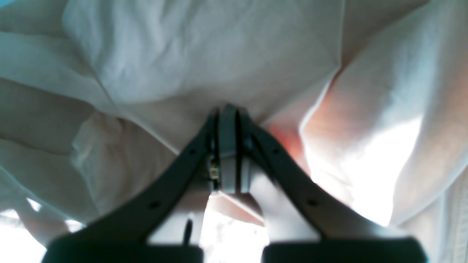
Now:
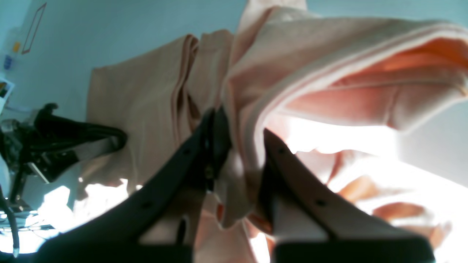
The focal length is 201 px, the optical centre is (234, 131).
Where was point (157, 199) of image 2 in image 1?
on the gripper
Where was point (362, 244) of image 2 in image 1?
on the gripper
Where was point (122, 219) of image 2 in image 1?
on the gripper
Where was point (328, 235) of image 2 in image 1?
on the gripper
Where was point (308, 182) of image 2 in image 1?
on the gripper
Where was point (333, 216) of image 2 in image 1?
on the gripper
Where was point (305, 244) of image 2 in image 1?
on the gripper
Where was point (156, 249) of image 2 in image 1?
on the gripper
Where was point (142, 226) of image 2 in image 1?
on the gripper
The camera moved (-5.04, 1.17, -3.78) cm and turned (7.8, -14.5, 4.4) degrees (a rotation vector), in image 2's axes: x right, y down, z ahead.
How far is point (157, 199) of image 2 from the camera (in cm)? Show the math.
Same point in image 1: it moves with the camera, so can't triangulate
Depth by eye ≈ 6.1 cm
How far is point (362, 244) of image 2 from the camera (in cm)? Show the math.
Same point in image 1: it moves with the camera, so can't triangulate
Depth by eye ≈ 4.0 cm
